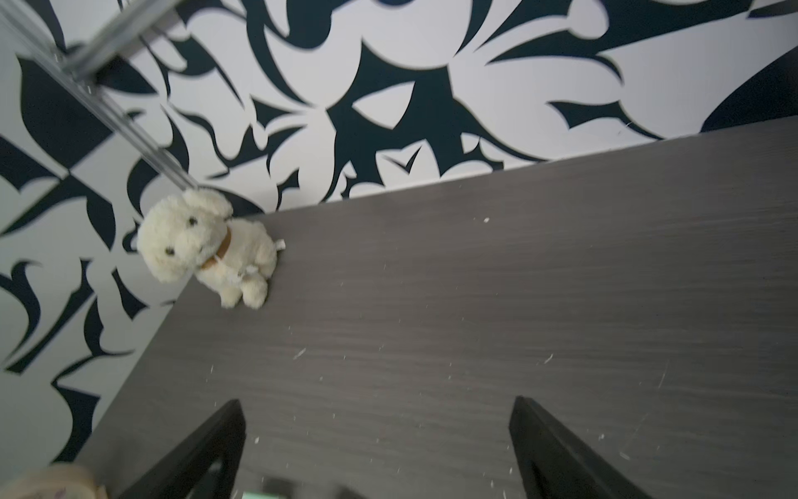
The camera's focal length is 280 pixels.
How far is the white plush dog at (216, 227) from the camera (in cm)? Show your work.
Actual span ≈ 14.1 cm
Edges: (196, 278), (228, 200)
Apparent span = sqrt((228 - 196)^2 + (278 - 200)^2) = 84 px
Distance = focal length * actual span / apparent span = 280 * 14.1 / 84 = 47.0 cm
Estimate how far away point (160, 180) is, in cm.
69.9
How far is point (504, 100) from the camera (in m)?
0.447
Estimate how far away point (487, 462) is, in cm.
27.9
